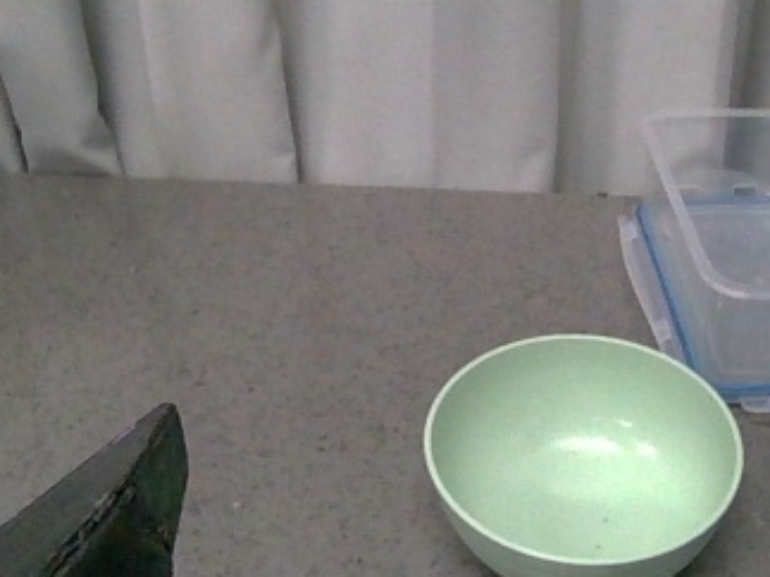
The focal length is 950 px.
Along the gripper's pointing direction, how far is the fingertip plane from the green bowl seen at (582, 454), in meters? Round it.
0.26

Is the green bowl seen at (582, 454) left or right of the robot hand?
right

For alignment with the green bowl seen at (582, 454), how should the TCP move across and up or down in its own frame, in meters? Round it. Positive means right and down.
0.04, 0.26

